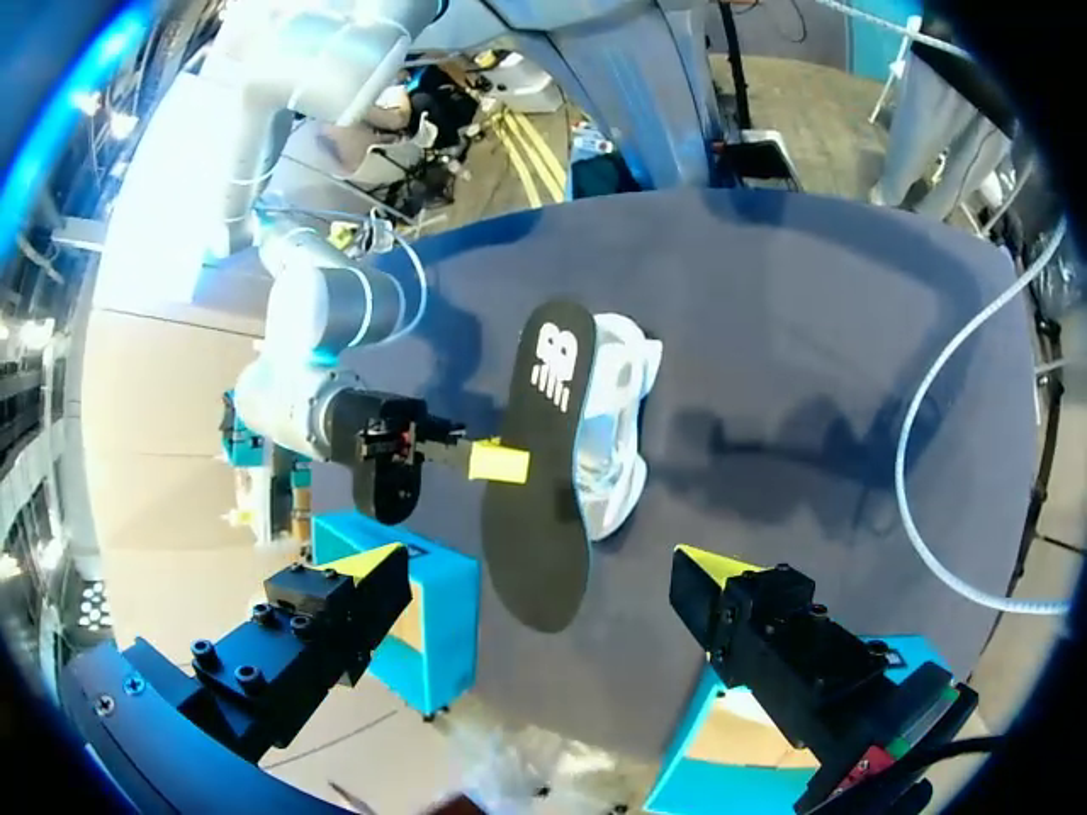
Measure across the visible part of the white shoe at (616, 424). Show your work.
True size ≈ 27.3 cm
Edges: (602, 538), (630, 317)
Size in the image = sqrt((630 - 602)^2 + (538 - 317)^2) = 223 px
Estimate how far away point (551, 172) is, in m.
1.495
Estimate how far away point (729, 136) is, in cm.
75.6
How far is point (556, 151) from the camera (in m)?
1.494
